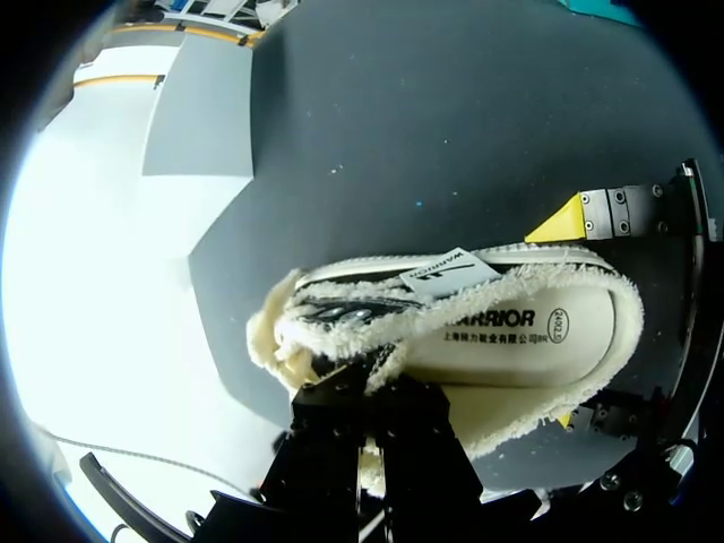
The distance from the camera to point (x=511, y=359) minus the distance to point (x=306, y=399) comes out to 3.4cm.
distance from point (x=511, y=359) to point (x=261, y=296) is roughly 26.8cm
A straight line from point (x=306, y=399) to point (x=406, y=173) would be 14.3cm long.
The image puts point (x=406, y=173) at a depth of 14.9cm.
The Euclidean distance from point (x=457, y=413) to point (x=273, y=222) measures 23.8cm.
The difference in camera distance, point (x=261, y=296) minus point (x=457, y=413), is 17.0cm.
